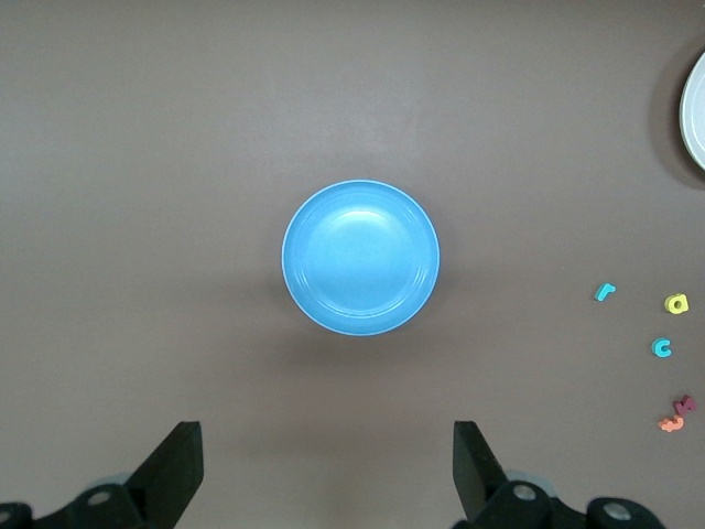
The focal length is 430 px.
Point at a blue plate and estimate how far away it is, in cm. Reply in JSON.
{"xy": [360, 254], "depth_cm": 55.4}
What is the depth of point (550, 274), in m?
0.565
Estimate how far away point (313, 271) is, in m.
0.554
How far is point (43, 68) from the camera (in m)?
0.516
